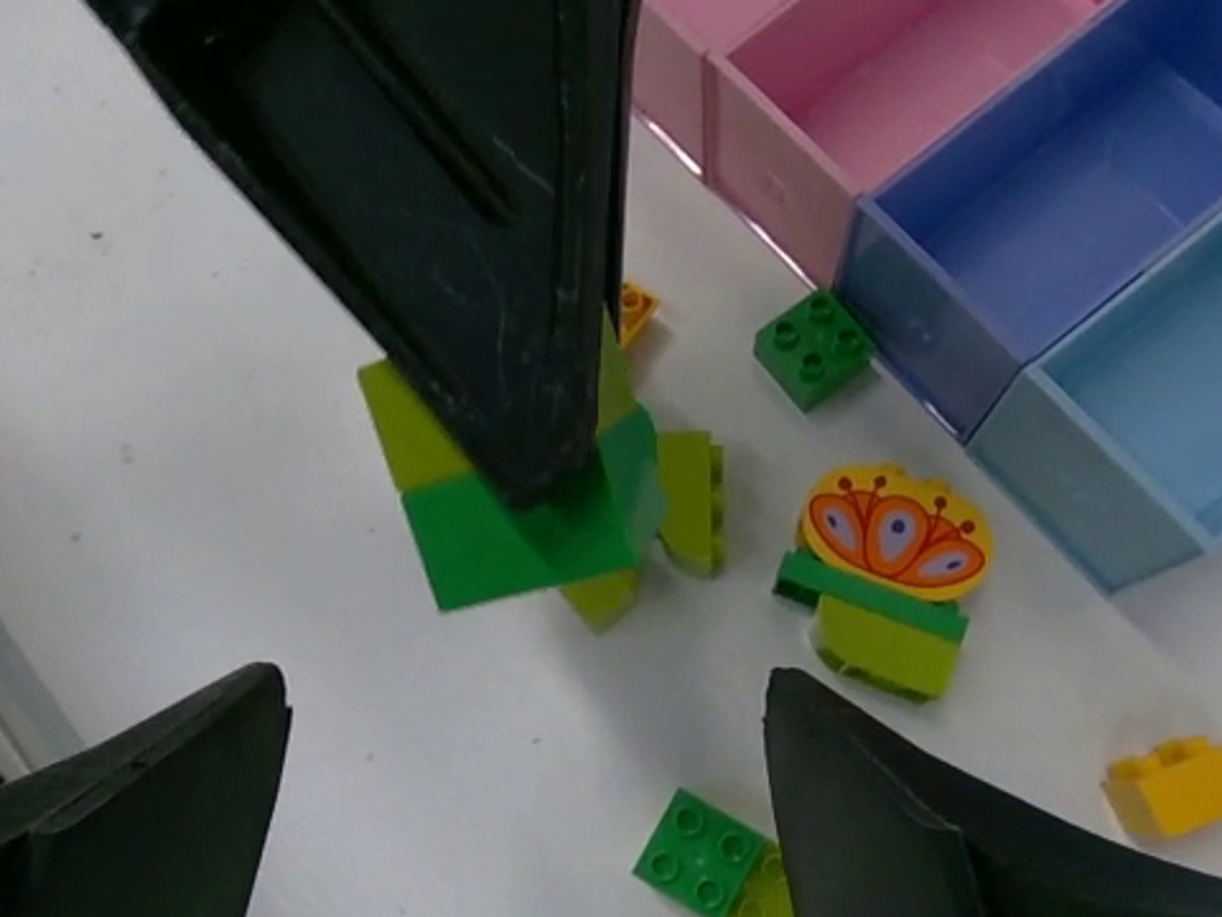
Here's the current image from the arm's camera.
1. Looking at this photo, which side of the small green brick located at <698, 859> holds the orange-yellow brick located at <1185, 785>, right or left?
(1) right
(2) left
1
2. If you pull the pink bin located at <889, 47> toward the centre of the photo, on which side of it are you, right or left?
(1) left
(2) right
1
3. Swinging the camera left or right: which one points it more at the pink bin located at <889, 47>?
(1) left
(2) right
2
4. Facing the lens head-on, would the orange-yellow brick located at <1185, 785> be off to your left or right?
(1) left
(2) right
1
